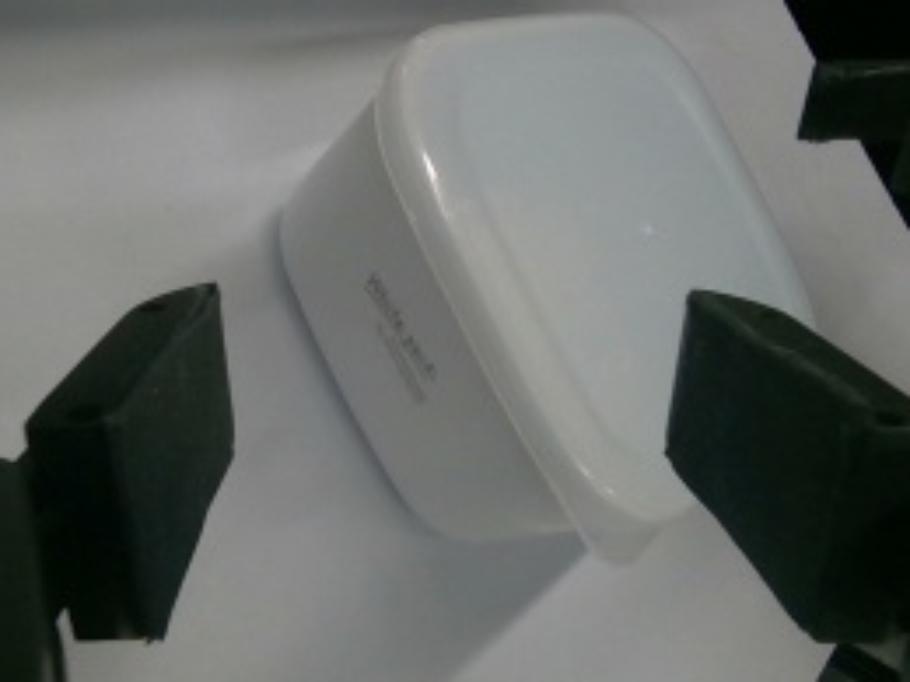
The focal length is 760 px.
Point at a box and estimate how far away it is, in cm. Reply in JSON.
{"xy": [537, 257], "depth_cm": 15.0}
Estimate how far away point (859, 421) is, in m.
0.072
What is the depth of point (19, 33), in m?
0.172
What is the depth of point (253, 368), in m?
0.181
